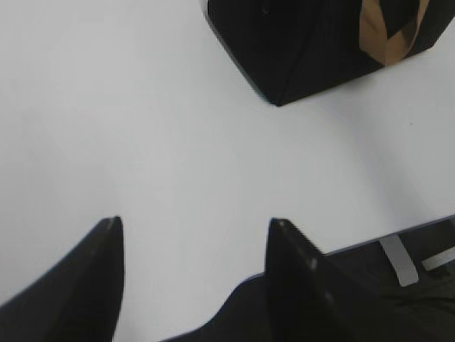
Input: TCP to the black bag located at [289, 5], side/vertical/depth components? A rough figure will do.
Output: 73 mm to the right, 52 mm up and 240 mm forward from the fingertips.
